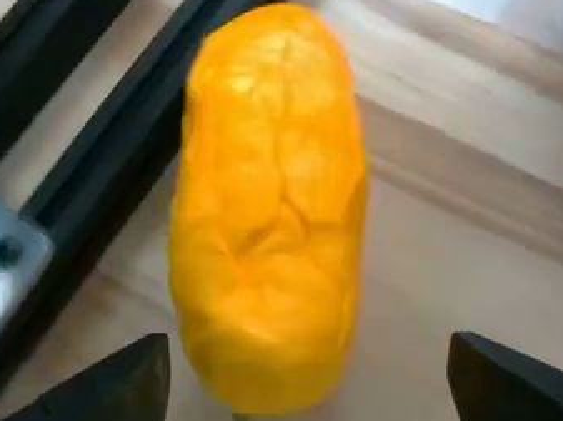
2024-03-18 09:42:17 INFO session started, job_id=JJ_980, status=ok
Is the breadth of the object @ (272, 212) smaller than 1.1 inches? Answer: No
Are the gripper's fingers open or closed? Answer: open
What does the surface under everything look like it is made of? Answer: light-coloured wood
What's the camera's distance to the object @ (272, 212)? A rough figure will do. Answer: 5 inches
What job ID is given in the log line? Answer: The job ID is JJ_980.
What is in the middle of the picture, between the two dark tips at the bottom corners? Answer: a wrinkled, yellow-orange oblong object
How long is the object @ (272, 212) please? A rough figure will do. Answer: 4 inches
